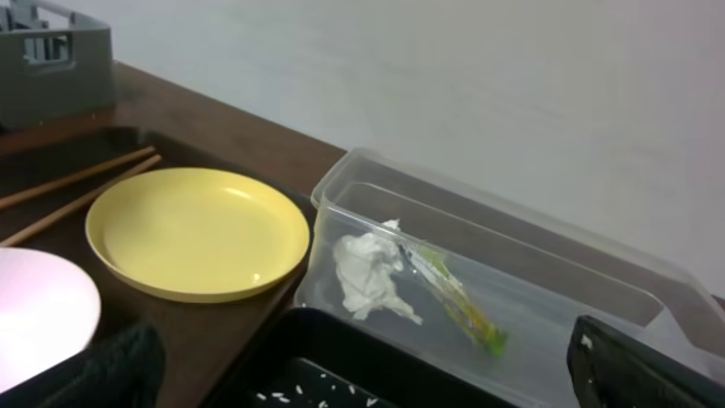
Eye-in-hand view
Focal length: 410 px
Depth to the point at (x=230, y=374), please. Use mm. 251
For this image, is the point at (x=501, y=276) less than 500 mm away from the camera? Yep.
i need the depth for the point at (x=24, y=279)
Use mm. 246
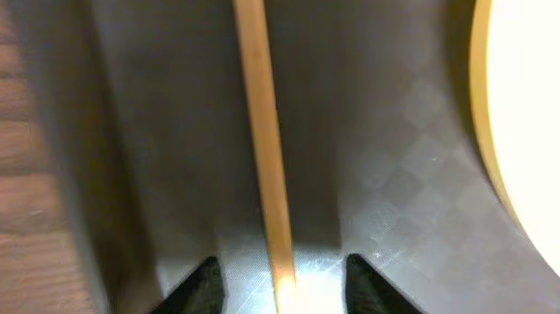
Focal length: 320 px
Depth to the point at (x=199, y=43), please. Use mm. 89
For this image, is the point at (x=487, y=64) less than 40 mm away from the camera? Nope.
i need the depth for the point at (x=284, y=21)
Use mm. 90
